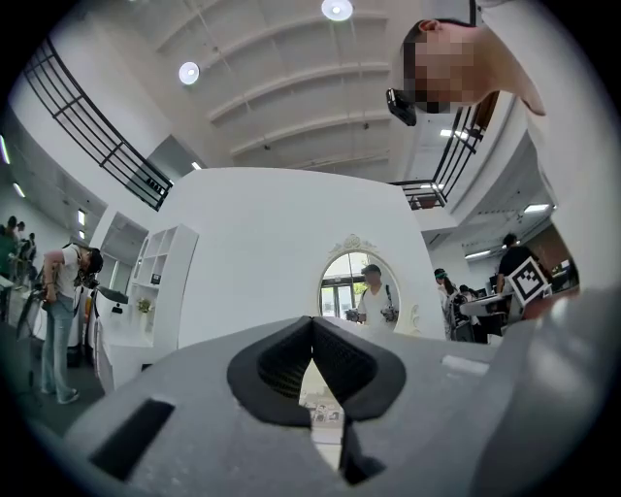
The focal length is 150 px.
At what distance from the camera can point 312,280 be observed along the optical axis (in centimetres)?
85.5

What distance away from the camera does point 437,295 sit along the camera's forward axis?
0.656 metres

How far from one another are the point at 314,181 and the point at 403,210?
77.5 centimetres

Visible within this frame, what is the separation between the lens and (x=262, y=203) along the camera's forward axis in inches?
50.67

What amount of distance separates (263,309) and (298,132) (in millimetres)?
5063

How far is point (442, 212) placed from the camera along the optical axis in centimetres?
244.7

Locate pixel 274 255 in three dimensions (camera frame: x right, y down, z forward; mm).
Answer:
(-257, 82, 1007)

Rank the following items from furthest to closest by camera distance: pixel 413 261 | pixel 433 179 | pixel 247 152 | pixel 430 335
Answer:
pixel 247 152
pixel 433 179
pixel 413 261
pixel 430 335

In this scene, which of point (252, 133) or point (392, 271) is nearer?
point (392, 271)

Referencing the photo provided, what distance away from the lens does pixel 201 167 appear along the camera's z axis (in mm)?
3640

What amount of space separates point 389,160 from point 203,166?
641.1 centimetres

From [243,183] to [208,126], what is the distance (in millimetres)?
4408

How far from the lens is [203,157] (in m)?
3.498

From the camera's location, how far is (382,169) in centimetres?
513.4

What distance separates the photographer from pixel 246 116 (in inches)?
136.21

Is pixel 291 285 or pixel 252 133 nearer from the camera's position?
pixel 291 285

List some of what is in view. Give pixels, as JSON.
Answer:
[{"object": "mirror", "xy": [354, 288]}]

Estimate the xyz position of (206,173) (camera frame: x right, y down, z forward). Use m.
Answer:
(-1.810, -1.230, 2.075)
